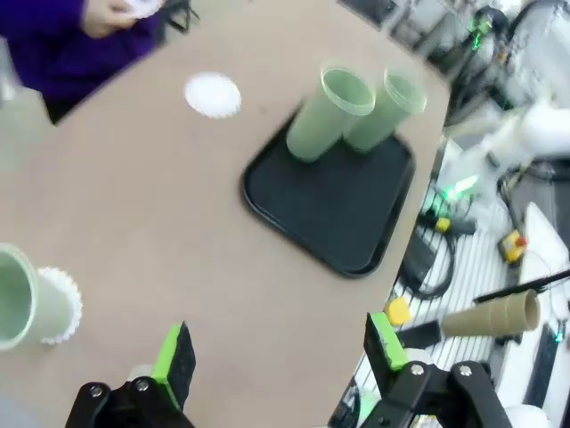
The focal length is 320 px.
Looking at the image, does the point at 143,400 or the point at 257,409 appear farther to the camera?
the point at 257,409

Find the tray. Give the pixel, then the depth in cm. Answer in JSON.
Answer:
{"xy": [329, 206], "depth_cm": 52.2}

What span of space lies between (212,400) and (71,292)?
0.23m

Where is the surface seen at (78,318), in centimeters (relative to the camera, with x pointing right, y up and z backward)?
(-25.9, -12.6, -33.7)

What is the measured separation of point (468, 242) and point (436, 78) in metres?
0.50

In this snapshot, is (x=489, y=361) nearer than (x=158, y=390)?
No

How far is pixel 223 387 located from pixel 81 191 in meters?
0.33

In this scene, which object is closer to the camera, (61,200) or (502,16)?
(61,200)

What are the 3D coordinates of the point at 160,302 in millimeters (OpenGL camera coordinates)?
(-158, -108, -385)

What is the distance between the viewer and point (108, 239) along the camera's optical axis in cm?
38.5

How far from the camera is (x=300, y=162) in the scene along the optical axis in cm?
53.2

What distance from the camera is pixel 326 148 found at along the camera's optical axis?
499 millimetres

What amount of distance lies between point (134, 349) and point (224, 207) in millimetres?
234

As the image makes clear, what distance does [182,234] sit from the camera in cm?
42.5

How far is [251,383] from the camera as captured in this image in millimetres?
388

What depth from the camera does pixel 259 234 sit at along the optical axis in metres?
0.47

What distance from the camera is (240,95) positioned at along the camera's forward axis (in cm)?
54.5

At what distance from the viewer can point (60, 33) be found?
40.8 centimetres
